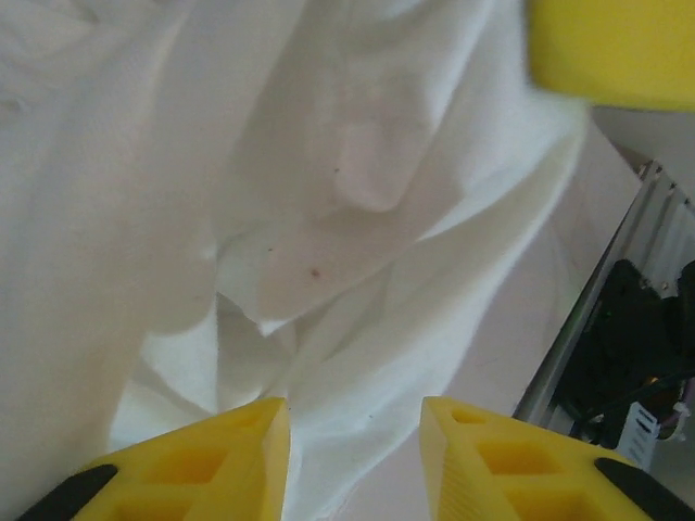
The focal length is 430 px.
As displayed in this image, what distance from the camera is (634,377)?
0.37 m

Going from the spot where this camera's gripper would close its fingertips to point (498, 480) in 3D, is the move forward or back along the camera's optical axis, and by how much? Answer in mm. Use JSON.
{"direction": "back", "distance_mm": 34}

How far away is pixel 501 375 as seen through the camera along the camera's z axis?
1.105ft

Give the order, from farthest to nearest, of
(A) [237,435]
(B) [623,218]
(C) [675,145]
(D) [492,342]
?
(C) [675,145]
(B) [623,218]
(D) [492,342]
(A) [237,435]

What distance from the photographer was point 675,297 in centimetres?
35.2

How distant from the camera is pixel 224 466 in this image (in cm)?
6.4

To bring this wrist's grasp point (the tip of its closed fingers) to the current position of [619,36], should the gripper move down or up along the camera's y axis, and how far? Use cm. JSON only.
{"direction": "up", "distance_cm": 6.3}

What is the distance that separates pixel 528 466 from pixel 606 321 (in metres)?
0.39

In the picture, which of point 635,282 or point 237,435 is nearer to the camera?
point 237,435

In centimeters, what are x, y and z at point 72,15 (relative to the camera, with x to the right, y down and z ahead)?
(-18.2, -16.1, 27.9)

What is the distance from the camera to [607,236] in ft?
1.52

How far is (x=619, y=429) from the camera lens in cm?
37.0

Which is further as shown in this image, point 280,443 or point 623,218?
point 623,218

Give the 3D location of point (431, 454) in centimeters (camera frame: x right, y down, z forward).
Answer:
(1.7, 4.0, 8.7)

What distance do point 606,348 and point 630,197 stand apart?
0.23 meters

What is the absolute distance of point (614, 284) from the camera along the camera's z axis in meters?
0.43

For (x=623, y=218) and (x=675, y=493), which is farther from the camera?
(x=623, y=218)

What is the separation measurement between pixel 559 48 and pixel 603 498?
0.06 meters

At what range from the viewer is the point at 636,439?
15.05 inches

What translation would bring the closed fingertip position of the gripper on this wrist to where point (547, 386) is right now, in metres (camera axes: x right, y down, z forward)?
(0.166, 0.072, 0.262)

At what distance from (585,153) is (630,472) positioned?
523mm

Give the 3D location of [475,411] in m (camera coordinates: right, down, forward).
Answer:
(0.024, 0.029, 0.082)

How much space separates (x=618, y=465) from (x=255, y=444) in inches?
2.21

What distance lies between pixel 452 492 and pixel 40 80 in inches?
12.31

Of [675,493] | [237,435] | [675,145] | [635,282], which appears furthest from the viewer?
[675,145]

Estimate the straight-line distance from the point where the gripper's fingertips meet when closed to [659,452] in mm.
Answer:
436

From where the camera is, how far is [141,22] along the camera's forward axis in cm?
29.9
